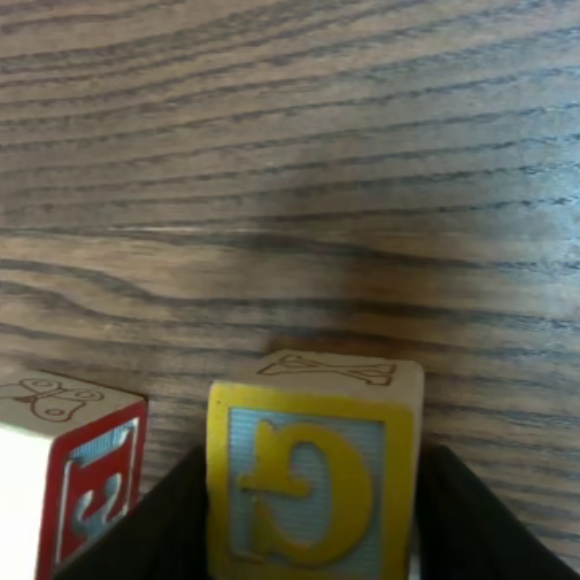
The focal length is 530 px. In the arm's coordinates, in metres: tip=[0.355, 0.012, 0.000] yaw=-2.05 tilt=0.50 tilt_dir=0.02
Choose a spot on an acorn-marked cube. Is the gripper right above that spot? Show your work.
Acorn-marked cube: at (23, 442)
Spot straight below the gripper: (307, 476)
Offset right in the image ≈ -0.043 m
Offset up in the image ≈ 0.008 m
Image right, in the arm's axes = (cos(yaw), sin(yaw)) = (cos(-2.05), sin(-2.05)) = (-0.461, -0.887)
Image up, in the arm's axes = (-sin(yaw), cos(yaw)) = (0.887, -0.461)
Move = offset right * image right + offset up * image up = -0.043 * (-0.461, -0.887) + 0.008 * (0.887, -0.461) = (0.027, 0.034) m
New position = tip + move = (0.355, 0.012) + (0.027, 0.034) = (0.382, 0.046) m
Length of the move = sqrt(0.027^2 + 0.034^2) = 0.043 m
Lined up (within 0.02 m)? 0.043 >= 0.02, so no
